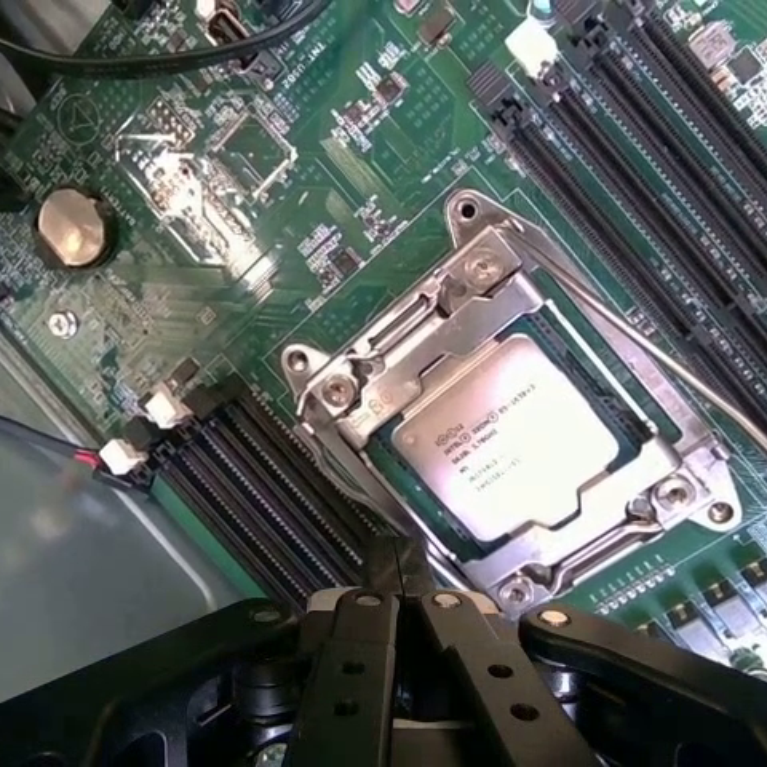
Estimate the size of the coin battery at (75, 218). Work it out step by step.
Physical size ≈ 2.0 cm
Edges: (75, 189), (75, 267)
Size in pixels = 267 − 189 = 78 px
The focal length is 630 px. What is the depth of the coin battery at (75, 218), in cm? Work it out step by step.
Distance = focal length × physical size / size in pixels = 630 × 2.0 / 78 = 16.2 cm
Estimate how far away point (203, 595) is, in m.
0.181
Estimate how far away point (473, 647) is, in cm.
9.4
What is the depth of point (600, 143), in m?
0.135
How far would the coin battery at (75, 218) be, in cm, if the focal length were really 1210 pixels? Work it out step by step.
Distance = focal length × physical size / size in pixels = 1210 × 2.0 / 78 = 31.0 cm
